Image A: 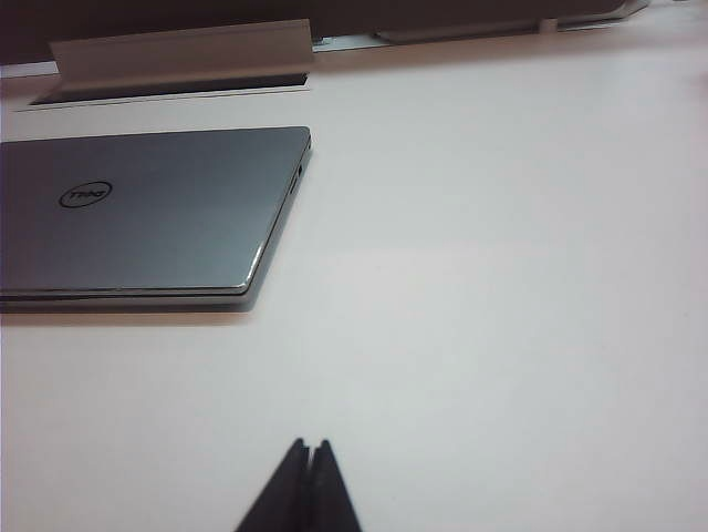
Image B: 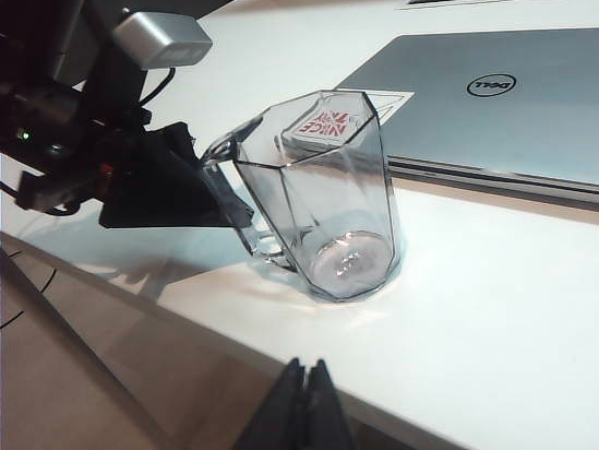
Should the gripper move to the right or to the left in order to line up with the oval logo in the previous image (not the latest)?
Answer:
left
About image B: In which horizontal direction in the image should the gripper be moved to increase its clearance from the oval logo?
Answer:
left
